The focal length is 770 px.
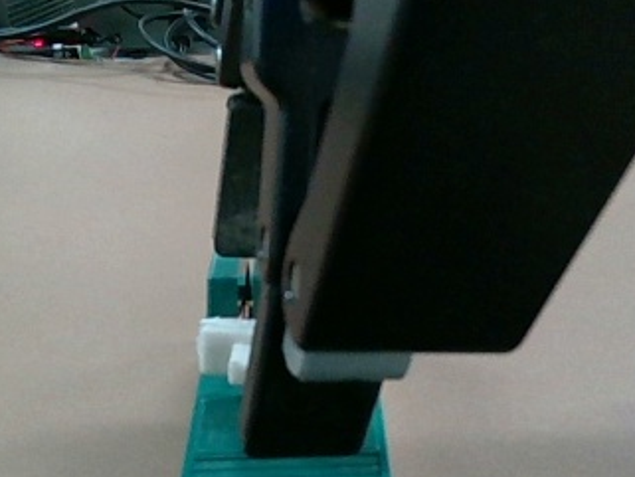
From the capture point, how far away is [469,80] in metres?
0.09

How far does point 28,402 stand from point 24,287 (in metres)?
0.07

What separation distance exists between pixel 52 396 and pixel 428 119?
0.572 feet

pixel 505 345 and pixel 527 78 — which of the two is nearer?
pixel 527 78

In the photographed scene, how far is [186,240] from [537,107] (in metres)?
0.25

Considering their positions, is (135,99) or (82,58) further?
(82,58)

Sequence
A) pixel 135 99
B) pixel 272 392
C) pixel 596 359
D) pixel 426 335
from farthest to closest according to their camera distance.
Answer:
pixel 135 99, pixel 596 359, pixel 272 392, pixel 426 335

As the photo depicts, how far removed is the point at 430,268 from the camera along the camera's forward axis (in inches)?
4.10

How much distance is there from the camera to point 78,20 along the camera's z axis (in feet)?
2.10

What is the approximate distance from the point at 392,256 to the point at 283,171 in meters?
0.03

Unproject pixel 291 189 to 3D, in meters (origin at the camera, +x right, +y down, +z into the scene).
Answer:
(-0.004, -0.008, 0.127)

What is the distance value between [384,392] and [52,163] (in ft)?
0.86

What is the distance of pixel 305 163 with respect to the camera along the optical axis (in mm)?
126

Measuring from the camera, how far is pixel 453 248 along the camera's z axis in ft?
0.34

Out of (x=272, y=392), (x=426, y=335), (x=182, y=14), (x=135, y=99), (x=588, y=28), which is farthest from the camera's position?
(x=182, y=14)

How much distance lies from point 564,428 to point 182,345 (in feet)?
0.40

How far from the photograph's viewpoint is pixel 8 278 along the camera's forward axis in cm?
29.6

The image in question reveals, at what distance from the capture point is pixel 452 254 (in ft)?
0.34

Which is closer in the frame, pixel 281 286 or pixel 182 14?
pixel 281 286

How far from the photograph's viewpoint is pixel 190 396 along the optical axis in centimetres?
22.4

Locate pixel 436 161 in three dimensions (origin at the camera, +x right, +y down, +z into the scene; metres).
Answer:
(0.014, -0.009, 0.093)

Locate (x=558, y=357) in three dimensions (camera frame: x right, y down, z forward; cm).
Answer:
(7.6, 3.8, 23.7)

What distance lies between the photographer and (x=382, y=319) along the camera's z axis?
109 mm
